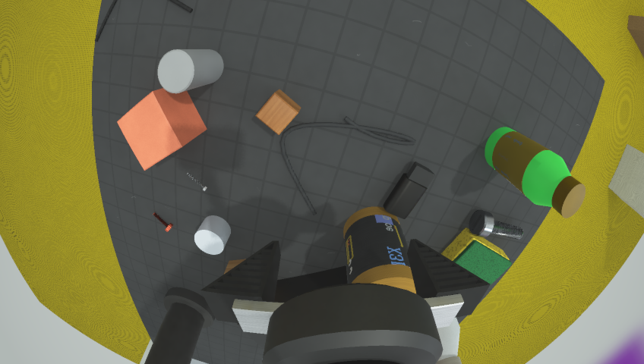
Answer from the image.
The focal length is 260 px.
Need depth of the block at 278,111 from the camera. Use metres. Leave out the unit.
0.192
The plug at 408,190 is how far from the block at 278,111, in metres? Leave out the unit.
0.136
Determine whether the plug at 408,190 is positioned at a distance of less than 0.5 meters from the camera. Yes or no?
Yes
